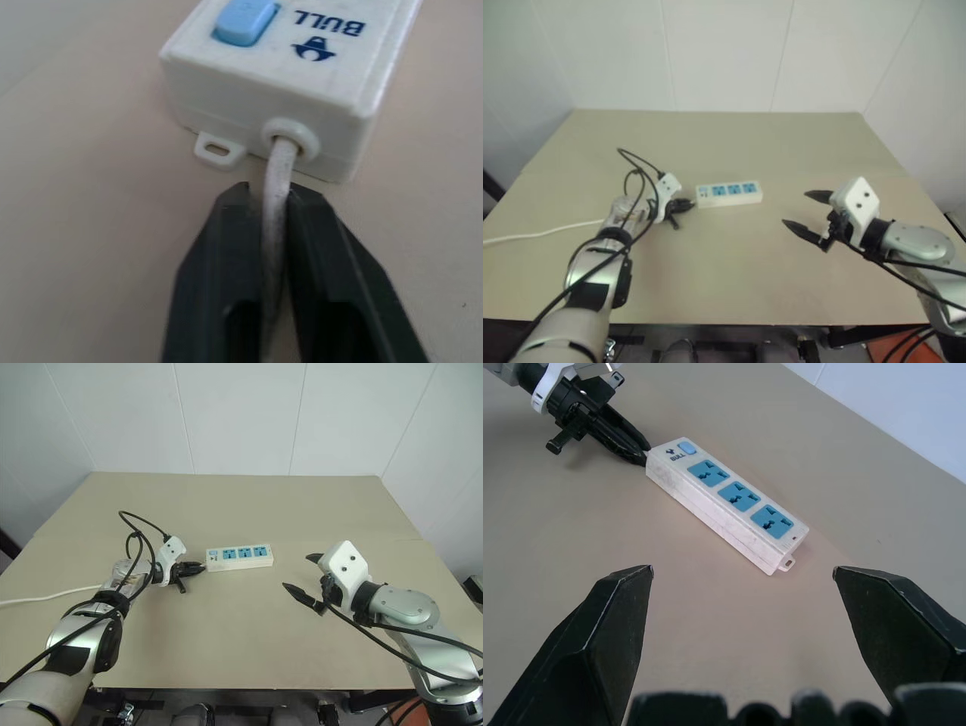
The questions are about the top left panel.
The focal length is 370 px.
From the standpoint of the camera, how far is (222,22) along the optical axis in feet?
0.303

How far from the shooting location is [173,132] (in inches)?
4.69

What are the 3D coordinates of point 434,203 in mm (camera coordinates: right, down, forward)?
(52, 6, 101)

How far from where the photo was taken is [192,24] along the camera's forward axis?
3.85 inches

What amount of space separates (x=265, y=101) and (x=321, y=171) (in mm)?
26

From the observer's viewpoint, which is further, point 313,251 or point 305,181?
point 305,181

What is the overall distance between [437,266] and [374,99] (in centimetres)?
4.5

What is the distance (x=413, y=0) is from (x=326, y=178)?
54 mm

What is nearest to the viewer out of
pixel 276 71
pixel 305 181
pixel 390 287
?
pixel 390 287

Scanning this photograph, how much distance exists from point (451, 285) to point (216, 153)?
7.1cm

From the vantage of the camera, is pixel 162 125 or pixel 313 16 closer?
pixel 313 16

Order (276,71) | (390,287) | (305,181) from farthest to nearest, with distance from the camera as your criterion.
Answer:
(305,181) → (276,71) → (390,287)

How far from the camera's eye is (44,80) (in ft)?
0.448

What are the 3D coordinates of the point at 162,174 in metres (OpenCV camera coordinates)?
(-0.024, -0.002, 0.112)

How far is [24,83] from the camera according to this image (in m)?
0.137

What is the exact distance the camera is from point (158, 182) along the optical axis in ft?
0.362

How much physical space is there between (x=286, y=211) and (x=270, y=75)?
0.110 feet

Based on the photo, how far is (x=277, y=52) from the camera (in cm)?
9.0

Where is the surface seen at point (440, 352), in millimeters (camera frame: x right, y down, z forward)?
(44, 38, 84)

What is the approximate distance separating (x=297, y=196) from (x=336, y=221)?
15mm

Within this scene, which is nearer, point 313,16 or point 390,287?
point 390,287

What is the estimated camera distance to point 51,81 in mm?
136

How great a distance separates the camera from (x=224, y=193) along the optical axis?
0.096 m
